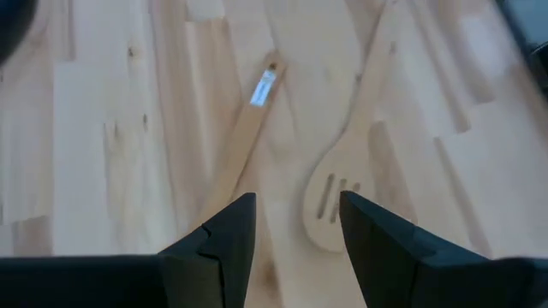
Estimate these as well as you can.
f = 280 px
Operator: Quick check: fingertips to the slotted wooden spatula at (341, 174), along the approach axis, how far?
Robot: 14 centimeters
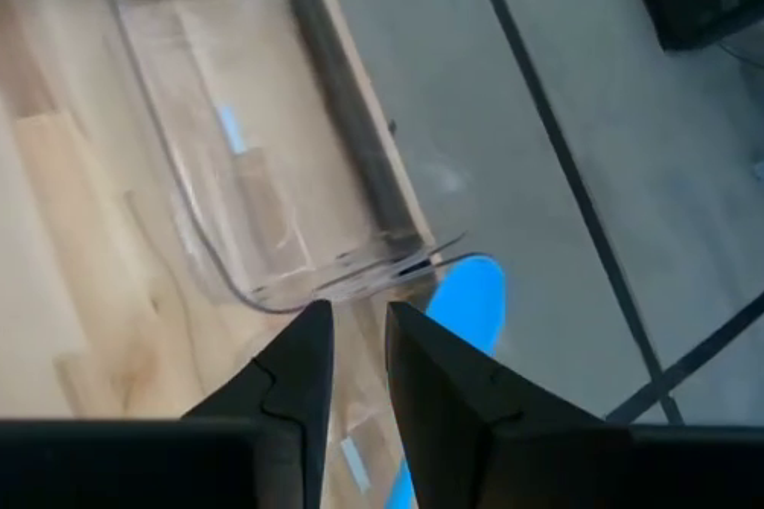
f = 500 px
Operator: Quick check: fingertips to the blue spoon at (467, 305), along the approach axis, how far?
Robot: 17 centimeters
